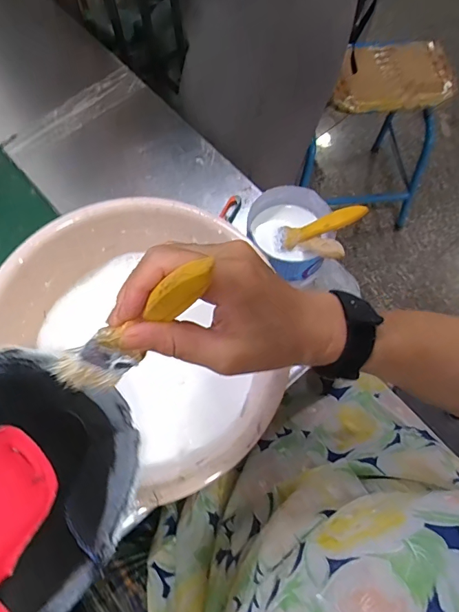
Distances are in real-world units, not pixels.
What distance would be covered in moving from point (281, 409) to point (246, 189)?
12.68 inches

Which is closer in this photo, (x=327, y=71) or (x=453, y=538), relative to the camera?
(x=453, y=538)

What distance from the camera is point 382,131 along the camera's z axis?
142.2 cm

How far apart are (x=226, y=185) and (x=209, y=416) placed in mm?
339

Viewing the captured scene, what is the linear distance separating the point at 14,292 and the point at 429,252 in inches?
53.23

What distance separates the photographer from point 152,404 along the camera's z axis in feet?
1.606

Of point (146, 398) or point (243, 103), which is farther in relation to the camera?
point (243, 103)

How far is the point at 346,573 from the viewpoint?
0.255 meters

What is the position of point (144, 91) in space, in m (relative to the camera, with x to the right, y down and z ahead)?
(-0.139, -0.350, 0.681)

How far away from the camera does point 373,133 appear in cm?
144.7

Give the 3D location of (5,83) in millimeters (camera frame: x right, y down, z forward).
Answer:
(-552, -549, 1031)

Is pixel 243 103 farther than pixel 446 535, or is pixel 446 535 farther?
pixel 243 103

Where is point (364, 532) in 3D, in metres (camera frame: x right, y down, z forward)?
(0.088, 0.148, 0.274)

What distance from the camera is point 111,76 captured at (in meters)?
0.702

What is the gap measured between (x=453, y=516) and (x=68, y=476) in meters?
0.257

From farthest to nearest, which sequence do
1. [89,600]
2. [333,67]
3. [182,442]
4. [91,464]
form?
[333,67] > [89,600] > [182,442] > [91,464]

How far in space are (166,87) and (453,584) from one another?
1193 millimetres

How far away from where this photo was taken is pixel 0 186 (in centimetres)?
66.0

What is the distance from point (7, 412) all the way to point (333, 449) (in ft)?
1.246

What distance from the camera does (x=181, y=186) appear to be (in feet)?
2.043

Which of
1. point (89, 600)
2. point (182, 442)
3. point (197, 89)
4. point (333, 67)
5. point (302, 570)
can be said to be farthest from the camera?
point (197, 89)

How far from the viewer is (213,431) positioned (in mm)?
468

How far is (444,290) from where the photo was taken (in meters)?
1.403
